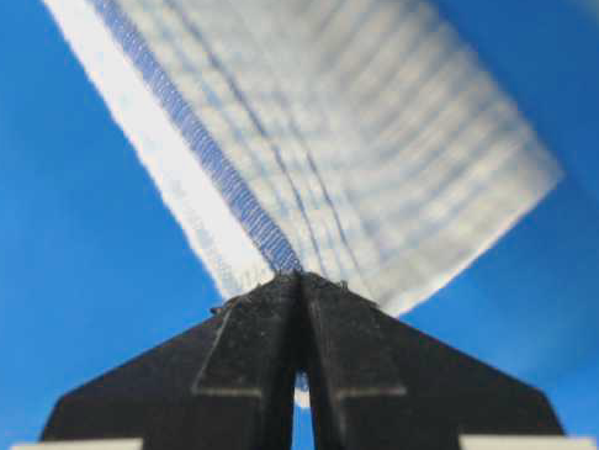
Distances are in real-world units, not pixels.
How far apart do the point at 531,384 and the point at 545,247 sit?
268mm

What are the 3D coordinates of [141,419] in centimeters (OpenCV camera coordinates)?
(-1.6, 1.9, 7.8)

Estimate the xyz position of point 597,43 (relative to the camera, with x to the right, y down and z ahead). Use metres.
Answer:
(0.136, -0.083, 0.367)

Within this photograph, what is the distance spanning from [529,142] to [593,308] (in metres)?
0.078

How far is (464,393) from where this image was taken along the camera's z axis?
0.087 metres

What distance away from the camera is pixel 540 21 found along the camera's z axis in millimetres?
369

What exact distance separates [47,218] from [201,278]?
71 millimetres

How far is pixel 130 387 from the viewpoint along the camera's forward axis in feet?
0.282

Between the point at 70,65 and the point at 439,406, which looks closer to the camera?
the point at 439,406

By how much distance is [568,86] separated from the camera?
0.362 meters

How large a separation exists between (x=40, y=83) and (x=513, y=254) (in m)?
0.220

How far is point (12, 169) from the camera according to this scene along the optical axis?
13.53 inches

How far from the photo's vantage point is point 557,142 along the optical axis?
35.5cm

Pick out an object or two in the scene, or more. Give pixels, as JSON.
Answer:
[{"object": "towel", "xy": [337, 137]}]

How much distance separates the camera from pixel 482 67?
0.360 metres

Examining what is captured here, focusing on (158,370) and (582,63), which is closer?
(158,370)

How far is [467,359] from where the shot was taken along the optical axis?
3.85 inches
